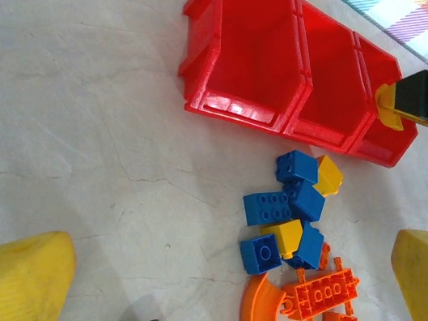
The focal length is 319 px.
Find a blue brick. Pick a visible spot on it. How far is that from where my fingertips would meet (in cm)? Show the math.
Where the fingertips would meet: pixel (232, 247), depth ≈ 9.3 cm
Blue brick: pixel (269, 206), depth ≈ 33.9 cm
Forward = object depth - fingertip depth = 33.9 - 9.3 = 24.6 cm
Right of the fingertips ≈ 4.1 cm
Down from the fingertips ≈ 4.9 cm
Total distance = √(forward² + right² + down²) = √(24.6² + 4.1² + 4.9²) = 25.4 cm
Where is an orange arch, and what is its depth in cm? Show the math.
Location: (259, 300)
Edges: (242, 296), (283, 296)
Apparent span = 283 - 242 = 41 px
True span ≈ 4.1 cm
Distance from the camera = focal length × true span / apparent span = 319 × 4.1 / 41 = 31.9 cm
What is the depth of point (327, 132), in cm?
40.9
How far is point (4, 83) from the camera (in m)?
0.251
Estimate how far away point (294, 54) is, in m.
0.363
